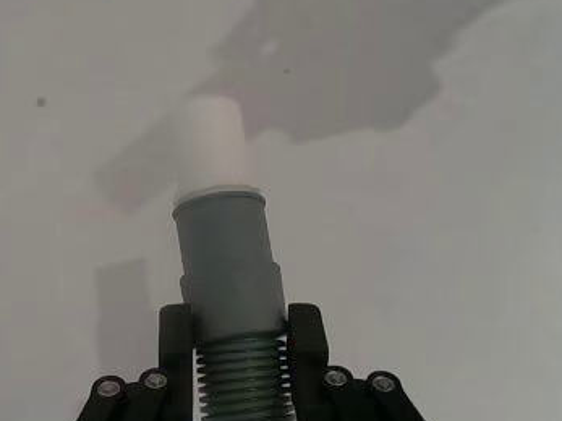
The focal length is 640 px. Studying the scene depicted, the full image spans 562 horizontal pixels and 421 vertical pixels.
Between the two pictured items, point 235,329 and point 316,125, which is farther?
point 316,125

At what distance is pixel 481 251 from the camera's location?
0.278 metres

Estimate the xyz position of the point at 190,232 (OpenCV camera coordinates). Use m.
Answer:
(-0.025, 0.006, 0.171)

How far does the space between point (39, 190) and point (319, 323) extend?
19.9cm

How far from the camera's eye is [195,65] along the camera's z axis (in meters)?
0.317

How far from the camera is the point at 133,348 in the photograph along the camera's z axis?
0.947ft

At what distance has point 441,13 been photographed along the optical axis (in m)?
0.304

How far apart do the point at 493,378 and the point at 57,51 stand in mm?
260

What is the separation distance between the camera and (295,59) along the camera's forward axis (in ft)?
1.015

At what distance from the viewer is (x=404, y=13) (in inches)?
12.06

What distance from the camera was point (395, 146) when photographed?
29.3 cm

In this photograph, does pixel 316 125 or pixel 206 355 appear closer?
pixel 206 355

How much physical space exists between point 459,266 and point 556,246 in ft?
0.127

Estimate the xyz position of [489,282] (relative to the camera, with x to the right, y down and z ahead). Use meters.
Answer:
(0.086, 0.031, 0.274)

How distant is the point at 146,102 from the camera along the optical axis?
315mm

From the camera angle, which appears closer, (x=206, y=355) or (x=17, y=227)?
(x=206, y=355)

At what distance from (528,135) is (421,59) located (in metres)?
0.058

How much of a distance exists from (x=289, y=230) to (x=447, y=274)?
0.232ft

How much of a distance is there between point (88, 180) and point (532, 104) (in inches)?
8.10

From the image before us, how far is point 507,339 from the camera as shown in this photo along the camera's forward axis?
0.267 meters

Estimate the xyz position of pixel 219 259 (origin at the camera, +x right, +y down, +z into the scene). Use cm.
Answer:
(-1.6, 1.3, 16.6)
